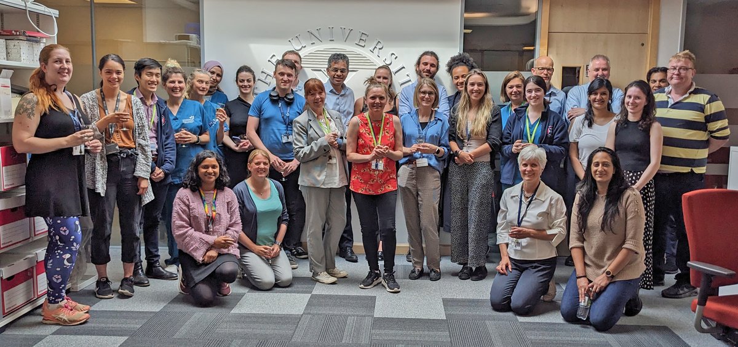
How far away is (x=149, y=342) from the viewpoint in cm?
303

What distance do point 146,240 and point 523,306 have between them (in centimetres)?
274

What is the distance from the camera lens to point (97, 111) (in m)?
3.55

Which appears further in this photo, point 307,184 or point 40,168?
point 307,184

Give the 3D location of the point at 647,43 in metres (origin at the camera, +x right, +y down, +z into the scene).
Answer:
(2.52, -1.18, 5.11)

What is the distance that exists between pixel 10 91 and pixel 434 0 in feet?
11.1

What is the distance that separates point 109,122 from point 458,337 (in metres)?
2.42

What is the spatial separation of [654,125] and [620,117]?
0.22m

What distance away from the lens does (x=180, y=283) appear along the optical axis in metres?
3.79

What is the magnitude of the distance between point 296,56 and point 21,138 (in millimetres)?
2335

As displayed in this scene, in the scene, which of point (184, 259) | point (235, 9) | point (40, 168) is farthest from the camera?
point (235, 9)

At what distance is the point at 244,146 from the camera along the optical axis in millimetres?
4469

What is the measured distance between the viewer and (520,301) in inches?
137

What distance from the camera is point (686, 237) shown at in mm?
4035

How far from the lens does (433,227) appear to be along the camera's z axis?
167 inches

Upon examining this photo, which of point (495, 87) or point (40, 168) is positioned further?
point (495, 87)

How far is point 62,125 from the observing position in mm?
3133

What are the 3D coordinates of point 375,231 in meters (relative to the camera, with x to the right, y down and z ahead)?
(0.05, 0.40, 3.95)

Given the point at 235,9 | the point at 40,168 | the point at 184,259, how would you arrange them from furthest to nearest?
the point at 235,9, the point at 184,259, the point at 40,168

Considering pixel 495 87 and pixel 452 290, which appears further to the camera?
pixel 495 87

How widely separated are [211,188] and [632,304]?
9.19 ft

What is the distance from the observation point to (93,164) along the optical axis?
351cm

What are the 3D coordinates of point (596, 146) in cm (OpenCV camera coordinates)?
(164, -19, 407)
